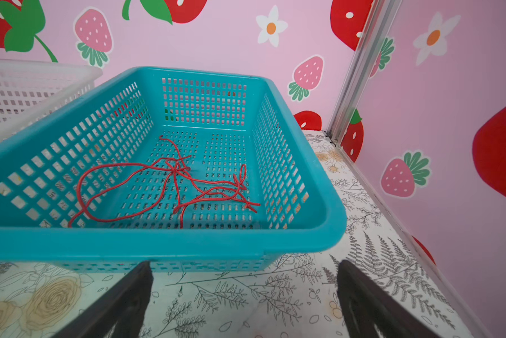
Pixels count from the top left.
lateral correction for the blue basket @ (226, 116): left
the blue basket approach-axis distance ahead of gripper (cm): 33.1
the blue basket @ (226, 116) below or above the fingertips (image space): above
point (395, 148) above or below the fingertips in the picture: above
